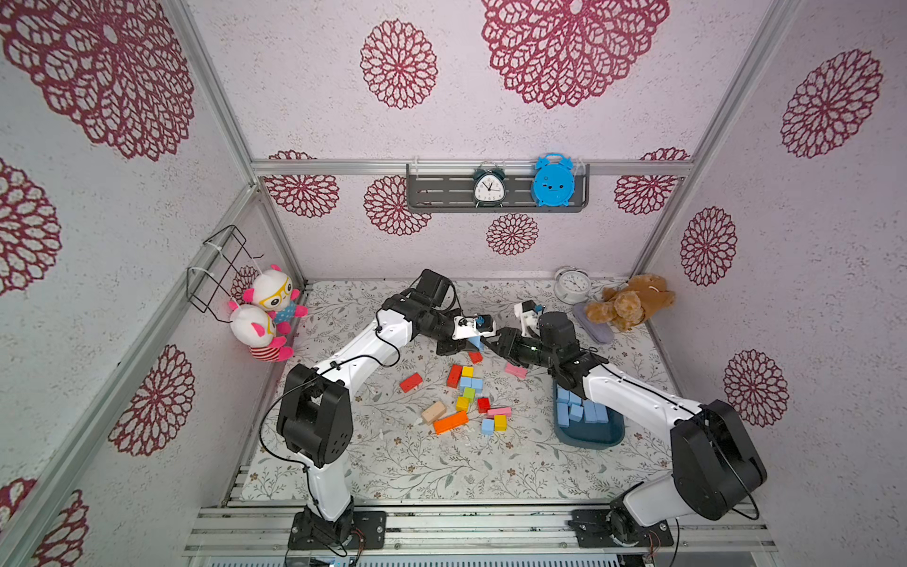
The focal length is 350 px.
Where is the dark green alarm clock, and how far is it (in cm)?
(489, 187), 92.0 cm
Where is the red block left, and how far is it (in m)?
(414, 381), 0.994 m
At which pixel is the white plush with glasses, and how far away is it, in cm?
(272, 290), 94.8 cm
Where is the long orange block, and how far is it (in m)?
(443, 425), 0.907 m
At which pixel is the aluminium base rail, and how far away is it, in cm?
(253, 532), 76.9 cm
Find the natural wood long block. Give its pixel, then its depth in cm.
(436, 411), 91.0 cm
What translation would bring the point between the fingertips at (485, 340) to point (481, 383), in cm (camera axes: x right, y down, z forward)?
-0.3, 12.5, 10.7
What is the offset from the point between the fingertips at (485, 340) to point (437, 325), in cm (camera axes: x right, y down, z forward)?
-11.2, -4.1, -11.8
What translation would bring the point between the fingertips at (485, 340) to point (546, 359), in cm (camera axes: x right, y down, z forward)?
11.1, 2.8, -12.9
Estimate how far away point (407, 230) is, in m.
1.130
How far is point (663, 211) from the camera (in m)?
1.067
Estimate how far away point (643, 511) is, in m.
0.616
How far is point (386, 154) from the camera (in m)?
0.937
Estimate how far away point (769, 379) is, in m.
0.759
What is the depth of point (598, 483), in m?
0.819
